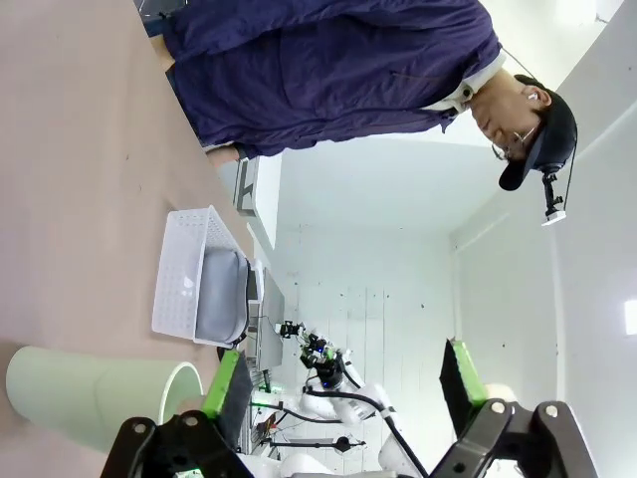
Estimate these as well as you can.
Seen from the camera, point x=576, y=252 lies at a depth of 78 in.
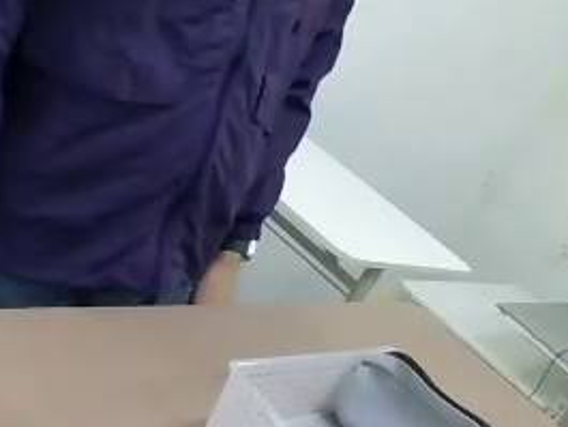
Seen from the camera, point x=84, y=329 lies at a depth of 27 in.
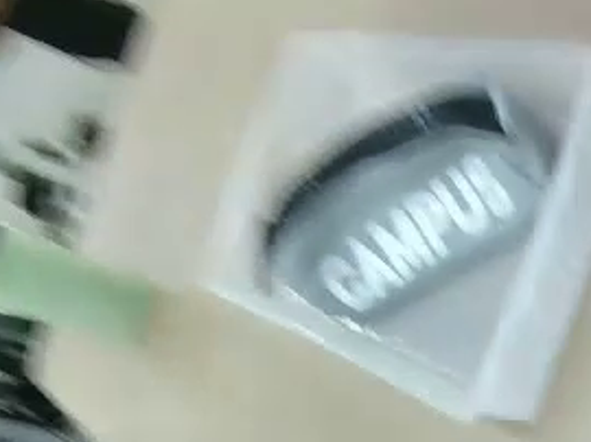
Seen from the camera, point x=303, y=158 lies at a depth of 25 in.
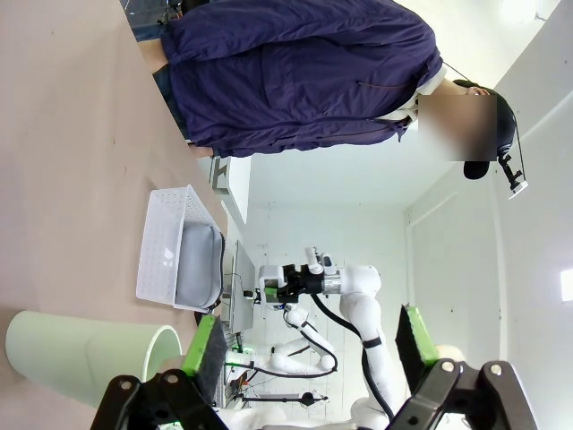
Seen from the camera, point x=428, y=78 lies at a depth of 26 in.
